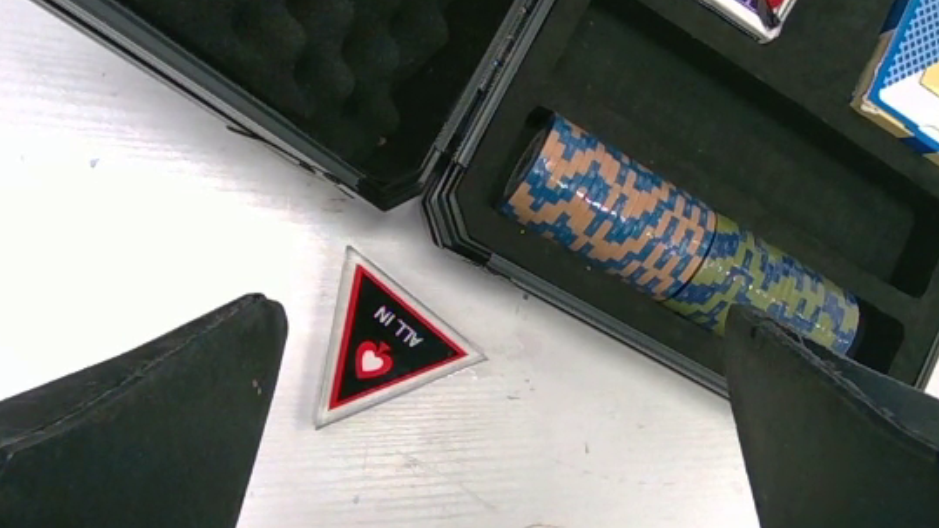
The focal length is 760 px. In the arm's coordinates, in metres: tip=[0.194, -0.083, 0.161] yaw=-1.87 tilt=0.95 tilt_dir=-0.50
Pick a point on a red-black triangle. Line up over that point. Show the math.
Red-black triangle: pixel (398, 347)
Spot straight below the gripper: (408, 286)
Gap right in the picture ≈ -0.005 m
Gap up in the picture ≈ -0.025 m
Picture right, in the arm's axes = (cos(yaw), sin(yaw)) = (cos(-1.87), sin(-1.87)) = (-0.295, -0.956)
Picture up, in the arm's axes = (-sin(yaw), cos(yaw)) = (0.956, -0.295)
Move = gap right × picture right + gap up × picture up = -0.005 × (-0.295, -0.956) + (-0.025) × (0.956, -0.295) = (-0.022, 0.012) m
Goal = tip + move = (0.194, -0.083) + (-0.022, 0.012) = (0.172, -0.071) m
Distance to move = √((-0.022)² + 0.012²) = 0.025 m
Lined up before the move (within 0.02 m)? 0.025 ≥ 0.02, so no
